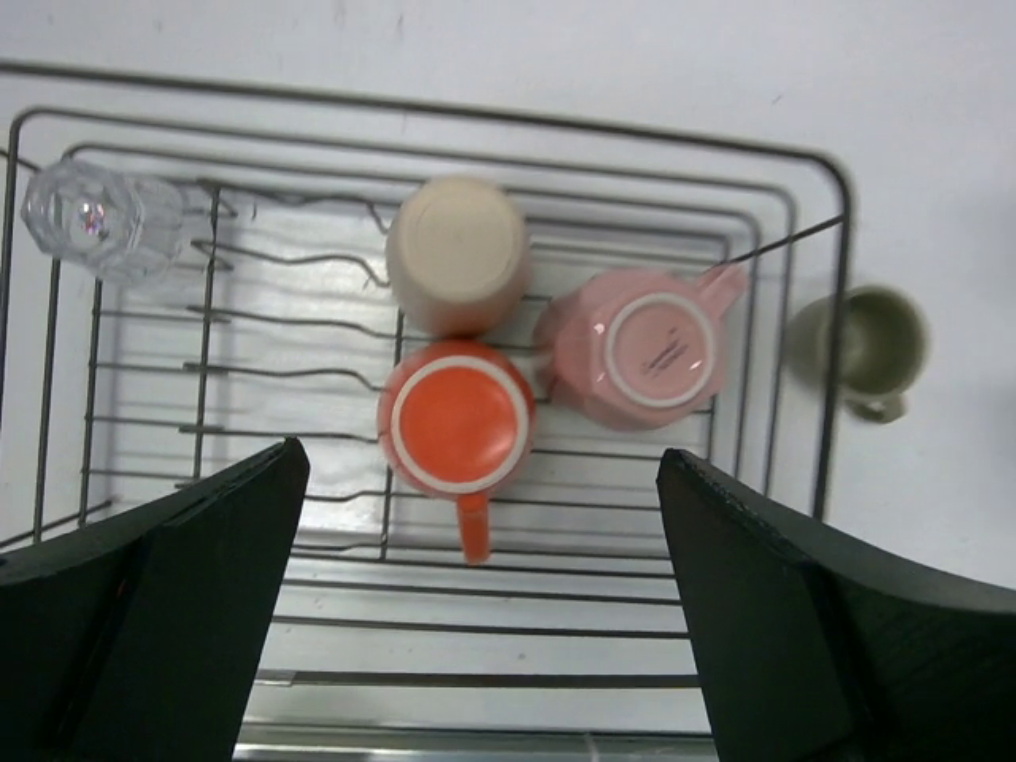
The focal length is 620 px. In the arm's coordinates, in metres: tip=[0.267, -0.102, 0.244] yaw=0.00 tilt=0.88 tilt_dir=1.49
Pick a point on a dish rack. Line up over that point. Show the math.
Dish rack: at (524, 591)
Where the gripper would land: (465, 426)
Offset right in the picture: about 0.044 m
Offset up in the picture: about -0.114 m
Picture right, in the arm's axes = (cos(yaw), sin(yaw)) = (cos(0.00), sin(0.00)) = (1.000, 0.000)
Picture up, in the arm's axes = (-sin(yaw), cos(yaw)) = (0.000, 1.000)
Move = offset right * picture right + offset up * picture up = 0.044 * (1.000, 0.000) + (-0.114) * (0.000, 1.000) = (0.044, -0.114) m
Target = tip + move = (0.267, -0.102) + (0.044, -0.114) = (0.311, -0.216) m
Distance to move = sqrt(0.044^2 + (-0.114)^2) = 0.122 m
Lined up already (within 0.02 m)? 0.122 >= 0.02, so no
